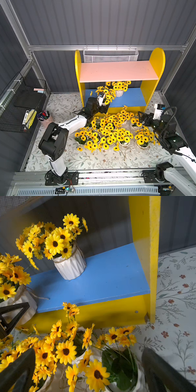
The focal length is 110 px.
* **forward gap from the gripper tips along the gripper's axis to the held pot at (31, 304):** 202 millimetres.
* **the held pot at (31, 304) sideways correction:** Left by 172 millimetres.
